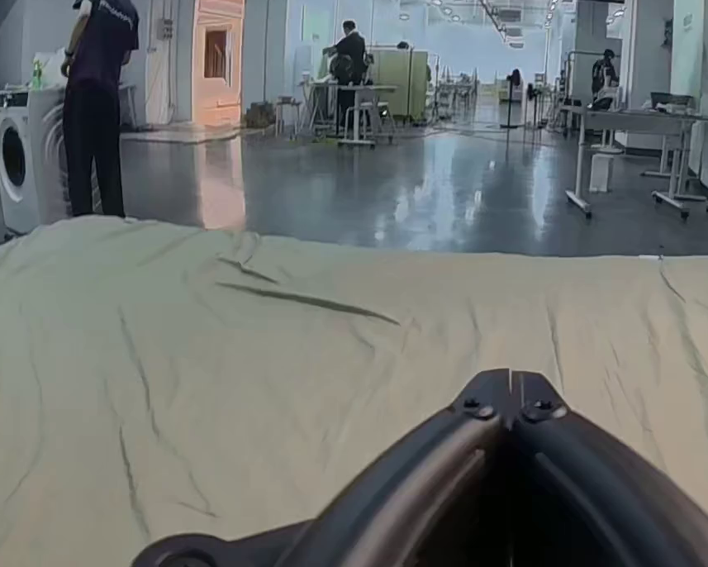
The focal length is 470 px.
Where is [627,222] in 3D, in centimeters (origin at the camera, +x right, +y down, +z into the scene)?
(177.4, -35.3, 270.1)

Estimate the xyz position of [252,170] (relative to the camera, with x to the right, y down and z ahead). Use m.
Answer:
(-1.022, -1.042, 4.527)

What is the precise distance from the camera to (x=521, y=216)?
2.944 m

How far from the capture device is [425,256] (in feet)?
3.414

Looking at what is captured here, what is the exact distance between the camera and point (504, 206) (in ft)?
10.560

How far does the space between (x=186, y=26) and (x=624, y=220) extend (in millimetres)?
7393

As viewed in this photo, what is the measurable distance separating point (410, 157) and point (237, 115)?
382.7cm

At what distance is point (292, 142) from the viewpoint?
5.925 meters

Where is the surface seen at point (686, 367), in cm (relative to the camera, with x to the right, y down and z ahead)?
(45.8, 14.5, 55.7)

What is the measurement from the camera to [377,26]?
6.675m

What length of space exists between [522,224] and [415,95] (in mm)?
4200

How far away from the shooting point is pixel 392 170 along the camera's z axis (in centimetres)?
440.7

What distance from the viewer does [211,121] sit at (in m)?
7.411

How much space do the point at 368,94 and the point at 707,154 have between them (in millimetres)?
4339

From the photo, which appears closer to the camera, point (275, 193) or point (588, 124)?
point (588, 124)

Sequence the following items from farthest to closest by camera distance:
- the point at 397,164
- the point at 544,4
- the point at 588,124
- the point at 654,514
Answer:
the point at 544,4
the point at 397,164
the point at 588,124
the point at 654,514

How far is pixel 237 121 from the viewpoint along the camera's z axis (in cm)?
737.2

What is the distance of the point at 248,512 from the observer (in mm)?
442

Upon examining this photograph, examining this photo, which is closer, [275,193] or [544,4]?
[275,193]

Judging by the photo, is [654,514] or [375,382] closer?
[654,514]

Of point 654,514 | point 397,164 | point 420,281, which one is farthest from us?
point 397,164

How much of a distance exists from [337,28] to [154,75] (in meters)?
3.150

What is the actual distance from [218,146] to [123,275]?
5224mm
